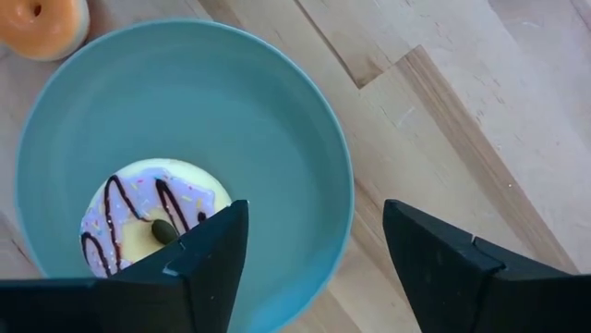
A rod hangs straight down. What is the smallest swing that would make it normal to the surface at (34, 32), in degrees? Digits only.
3
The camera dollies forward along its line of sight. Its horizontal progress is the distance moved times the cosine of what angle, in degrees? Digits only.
84
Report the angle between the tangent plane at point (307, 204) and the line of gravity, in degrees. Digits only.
79
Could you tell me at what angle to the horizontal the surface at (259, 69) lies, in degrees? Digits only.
33
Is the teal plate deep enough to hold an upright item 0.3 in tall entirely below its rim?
yes
